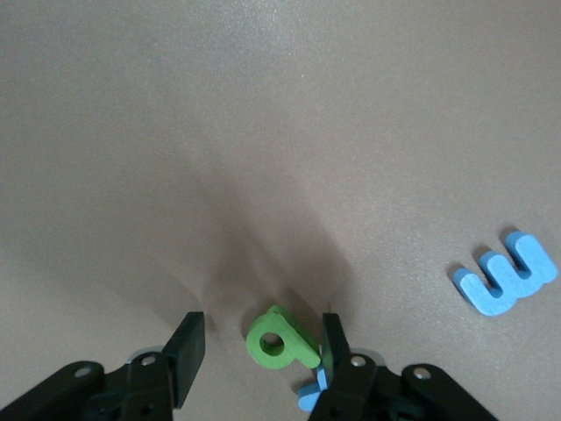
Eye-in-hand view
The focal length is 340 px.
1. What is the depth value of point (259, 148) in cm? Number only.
14.6
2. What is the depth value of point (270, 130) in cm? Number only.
14.4
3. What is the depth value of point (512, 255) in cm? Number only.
14.8
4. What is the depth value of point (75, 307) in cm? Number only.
16.0
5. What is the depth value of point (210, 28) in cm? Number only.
13.9
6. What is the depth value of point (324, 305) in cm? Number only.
15.6
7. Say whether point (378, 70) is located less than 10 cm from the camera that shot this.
no
